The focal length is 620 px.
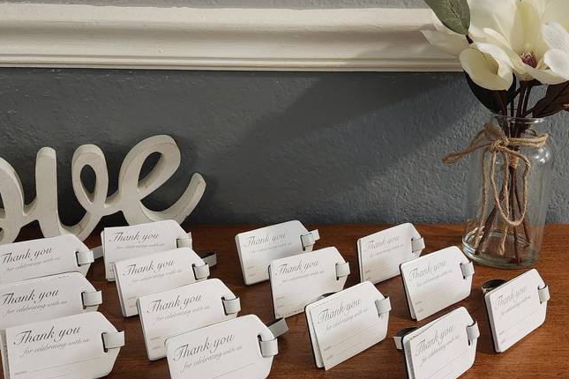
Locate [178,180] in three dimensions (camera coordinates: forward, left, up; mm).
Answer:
(1009, 170, 15)

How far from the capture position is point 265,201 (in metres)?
1.03

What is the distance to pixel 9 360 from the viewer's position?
60 centimetres

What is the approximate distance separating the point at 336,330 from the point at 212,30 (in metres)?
0.49

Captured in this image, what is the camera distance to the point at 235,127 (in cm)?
99

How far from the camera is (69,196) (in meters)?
1.01

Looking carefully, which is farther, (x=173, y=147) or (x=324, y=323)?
(x=173, y=147)

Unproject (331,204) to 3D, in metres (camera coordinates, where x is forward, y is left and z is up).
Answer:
(1.04, -0.08, -0.03)

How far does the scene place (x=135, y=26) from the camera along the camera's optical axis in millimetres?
907

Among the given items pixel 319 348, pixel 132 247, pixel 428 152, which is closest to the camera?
pixel 319 348

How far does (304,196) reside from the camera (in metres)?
1.03

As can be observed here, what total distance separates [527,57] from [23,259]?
26.9 inches

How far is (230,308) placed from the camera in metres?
0.69

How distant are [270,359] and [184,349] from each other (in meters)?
0.09

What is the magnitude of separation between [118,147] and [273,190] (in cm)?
25

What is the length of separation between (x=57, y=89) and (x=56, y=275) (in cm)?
35

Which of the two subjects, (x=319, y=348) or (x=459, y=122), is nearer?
(x=319, y=348)

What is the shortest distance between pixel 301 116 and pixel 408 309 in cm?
36

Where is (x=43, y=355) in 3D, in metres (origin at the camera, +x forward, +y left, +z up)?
(0.62, 0.23, -0.16)

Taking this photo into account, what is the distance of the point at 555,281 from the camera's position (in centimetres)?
85

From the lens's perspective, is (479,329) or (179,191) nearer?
(479,329)

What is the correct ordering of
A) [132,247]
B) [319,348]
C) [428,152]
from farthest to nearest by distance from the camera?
[428,152] → [132,247] → [319,348]

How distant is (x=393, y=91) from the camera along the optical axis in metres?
0.97
